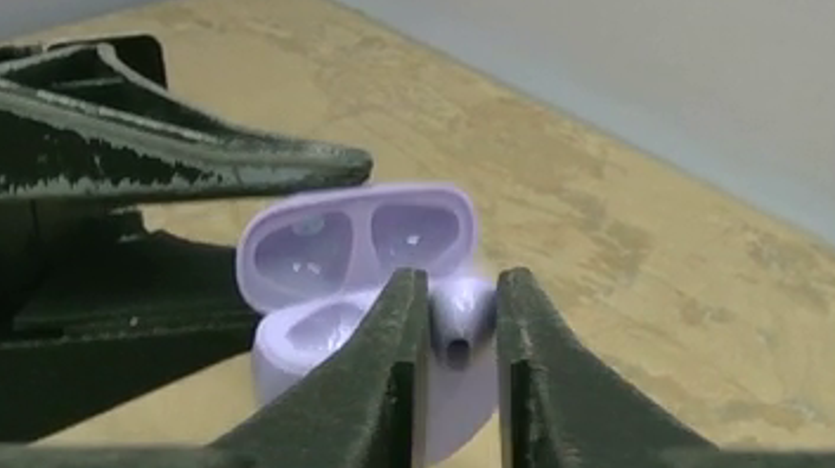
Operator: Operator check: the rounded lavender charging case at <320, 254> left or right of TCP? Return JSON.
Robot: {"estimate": "left"}
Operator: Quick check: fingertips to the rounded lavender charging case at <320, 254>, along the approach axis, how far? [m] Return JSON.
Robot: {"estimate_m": 0.014}
